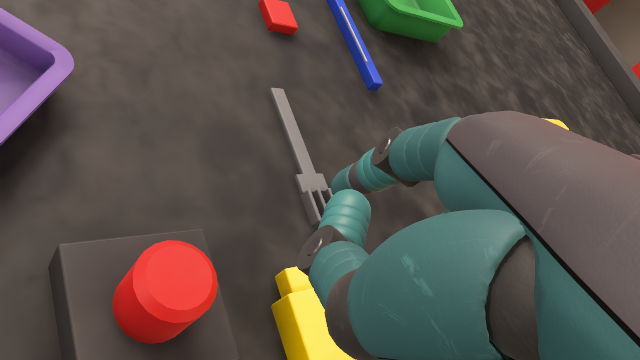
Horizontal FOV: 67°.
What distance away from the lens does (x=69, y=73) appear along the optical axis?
1.114 feet

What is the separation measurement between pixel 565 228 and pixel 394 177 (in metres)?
0.10

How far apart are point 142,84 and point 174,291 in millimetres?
221

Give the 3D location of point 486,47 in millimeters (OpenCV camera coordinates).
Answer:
(301, -239, 882)

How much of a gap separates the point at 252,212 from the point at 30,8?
23.7cm

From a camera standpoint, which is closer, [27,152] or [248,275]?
[27,152]

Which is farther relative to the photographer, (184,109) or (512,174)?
(184,109)

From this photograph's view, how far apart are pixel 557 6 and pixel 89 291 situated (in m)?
1.41

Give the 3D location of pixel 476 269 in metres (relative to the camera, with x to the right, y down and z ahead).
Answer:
(0.026, 0.015, 0.080)

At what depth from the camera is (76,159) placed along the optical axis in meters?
0.34

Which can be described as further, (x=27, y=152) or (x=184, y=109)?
(x=184, y=109)

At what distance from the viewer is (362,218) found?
0.16 m

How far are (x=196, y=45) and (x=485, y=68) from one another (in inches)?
21.42

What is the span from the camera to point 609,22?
15.677ft

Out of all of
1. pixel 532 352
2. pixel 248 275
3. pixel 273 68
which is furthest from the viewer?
pixel 273 68

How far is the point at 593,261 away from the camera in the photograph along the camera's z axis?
6.4 centimetres

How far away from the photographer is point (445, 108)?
0.68m

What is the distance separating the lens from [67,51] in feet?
1.14

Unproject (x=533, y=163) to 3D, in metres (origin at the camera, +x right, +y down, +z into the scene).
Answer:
(0.039, -0.003, 0.089)

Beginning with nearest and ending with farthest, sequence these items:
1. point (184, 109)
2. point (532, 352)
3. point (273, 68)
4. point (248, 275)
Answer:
1. point (532, 352)
2. point (248, 275)
3. point (184, 109)
4. point (273, 68)

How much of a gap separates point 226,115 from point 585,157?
38.6cm

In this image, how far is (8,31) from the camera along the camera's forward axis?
33.3 cm

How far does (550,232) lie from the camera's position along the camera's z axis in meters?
0.07
